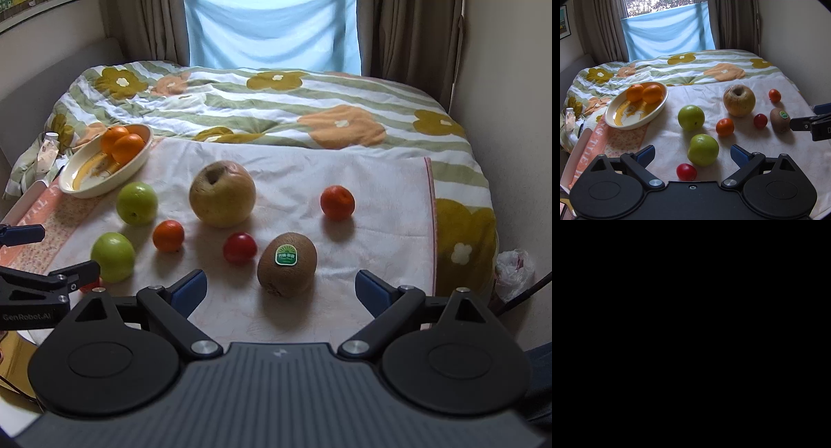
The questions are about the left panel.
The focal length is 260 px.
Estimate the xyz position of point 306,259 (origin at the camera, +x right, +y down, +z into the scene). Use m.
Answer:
(0.024, 0.039, 0.217)

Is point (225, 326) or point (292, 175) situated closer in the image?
point (225, 326)

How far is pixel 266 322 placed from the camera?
8.25 inches

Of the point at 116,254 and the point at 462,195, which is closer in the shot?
the point at 116,254

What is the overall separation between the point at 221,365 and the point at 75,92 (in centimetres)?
152.4

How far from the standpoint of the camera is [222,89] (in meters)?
1.030

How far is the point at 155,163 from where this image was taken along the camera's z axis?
1.253 ft

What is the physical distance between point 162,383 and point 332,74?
1308 millimetres

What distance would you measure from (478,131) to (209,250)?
3.732 feet

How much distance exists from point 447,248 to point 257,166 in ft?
1.367

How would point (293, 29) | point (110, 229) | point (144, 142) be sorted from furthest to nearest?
point (293, 29), point (144, 142), point (110, 229)

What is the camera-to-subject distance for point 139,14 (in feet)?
3.601

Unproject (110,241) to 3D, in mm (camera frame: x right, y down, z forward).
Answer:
(-173, 30, 222)

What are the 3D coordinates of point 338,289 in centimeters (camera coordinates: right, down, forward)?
(5.6, 7.1, 22.7)

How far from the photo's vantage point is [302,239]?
0.754 feet

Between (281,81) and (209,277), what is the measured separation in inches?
39.75

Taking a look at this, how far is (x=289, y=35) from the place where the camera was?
1280 mm

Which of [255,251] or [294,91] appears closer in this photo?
[255,251]

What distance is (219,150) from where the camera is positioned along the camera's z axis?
0.389 meters

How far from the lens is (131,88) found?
110.4 centimetres

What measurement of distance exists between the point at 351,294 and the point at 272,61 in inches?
62.14

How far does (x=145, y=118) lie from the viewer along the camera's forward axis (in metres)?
0.955

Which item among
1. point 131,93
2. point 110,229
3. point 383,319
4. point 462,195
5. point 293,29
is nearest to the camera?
point 383,319
